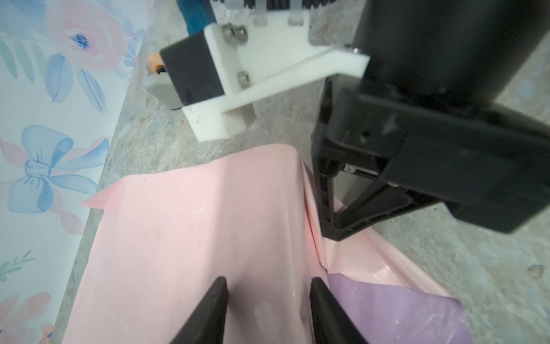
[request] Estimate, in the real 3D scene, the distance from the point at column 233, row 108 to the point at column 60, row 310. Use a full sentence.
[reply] The vector from the point at column 233, row 108 to the point at column 60, row 310 has a length of 49.0cm.
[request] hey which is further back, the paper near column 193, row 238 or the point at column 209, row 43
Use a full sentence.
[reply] Of the paper near column 193, row 238 and the point at column 209, row 43, the more distant from the viewpoint is the paper near column 193, row 238.
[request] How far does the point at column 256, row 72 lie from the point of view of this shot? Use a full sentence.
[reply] The depth of the point at column 256, row 72 is 8.9cm.
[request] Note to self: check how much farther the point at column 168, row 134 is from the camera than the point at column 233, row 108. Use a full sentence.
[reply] The point at column 168, row 134 sits deeper in the scene than the point at column 233, row 108, by 21.1cm.
